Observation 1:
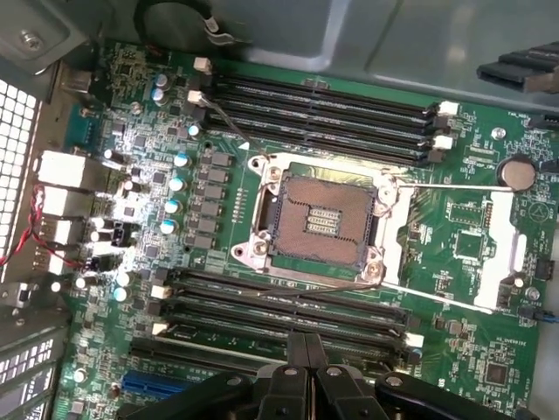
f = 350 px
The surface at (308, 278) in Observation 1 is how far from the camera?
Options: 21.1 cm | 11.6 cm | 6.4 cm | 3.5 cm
21.1 cm
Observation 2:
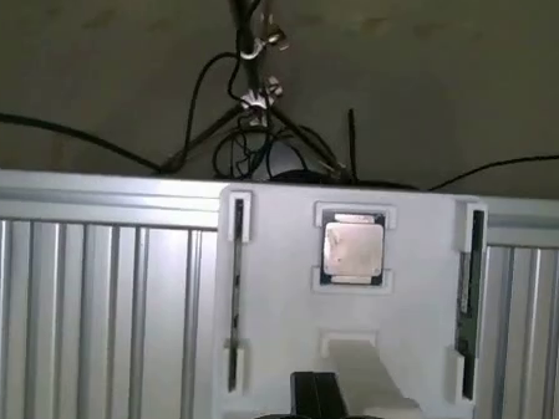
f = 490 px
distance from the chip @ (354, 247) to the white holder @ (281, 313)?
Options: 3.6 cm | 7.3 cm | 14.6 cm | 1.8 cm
7.3 cm
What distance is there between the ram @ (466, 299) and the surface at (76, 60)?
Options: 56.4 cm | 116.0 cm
116.0 cm
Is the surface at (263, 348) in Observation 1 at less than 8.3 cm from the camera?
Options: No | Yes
No
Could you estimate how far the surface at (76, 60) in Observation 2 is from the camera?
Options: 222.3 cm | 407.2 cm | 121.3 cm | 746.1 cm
121.3 cm
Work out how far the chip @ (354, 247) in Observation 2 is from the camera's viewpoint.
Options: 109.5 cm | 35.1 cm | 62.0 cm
35.1 cm
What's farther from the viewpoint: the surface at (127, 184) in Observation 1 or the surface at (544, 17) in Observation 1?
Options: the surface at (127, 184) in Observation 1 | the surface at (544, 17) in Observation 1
the surface at (127, 184) in Observation 1
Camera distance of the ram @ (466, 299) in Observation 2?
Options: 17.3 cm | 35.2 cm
35.2 cm
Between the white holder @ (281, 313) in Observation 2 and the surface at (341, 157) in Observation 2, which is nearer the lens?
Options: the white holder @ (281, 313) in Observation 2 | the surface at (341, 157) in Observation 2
the white holder @ (281, 313) in Observation 2
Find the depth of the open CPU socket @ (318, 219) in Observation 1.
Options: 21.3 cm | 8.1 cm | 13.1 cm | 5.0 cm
21.3 cm
